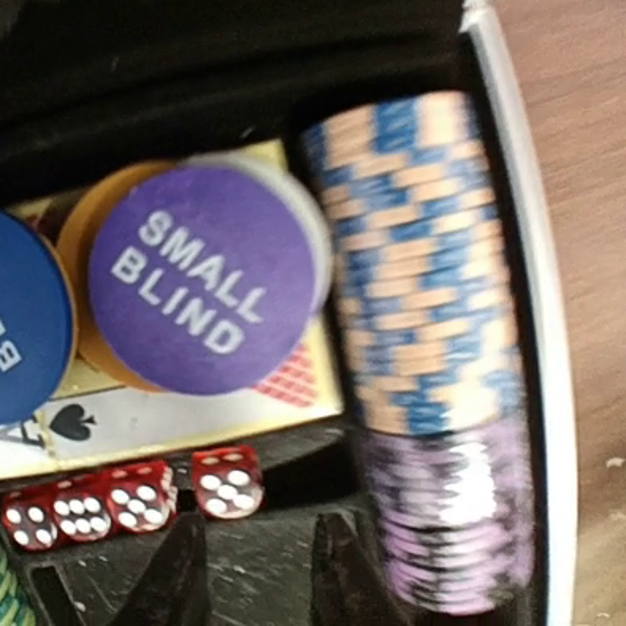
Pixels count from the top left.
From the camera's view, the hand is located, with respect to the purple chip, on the right.
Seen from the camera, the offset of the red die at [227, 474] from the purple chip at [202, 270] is 4 mm right, 51 mm down and 21 mm forward.
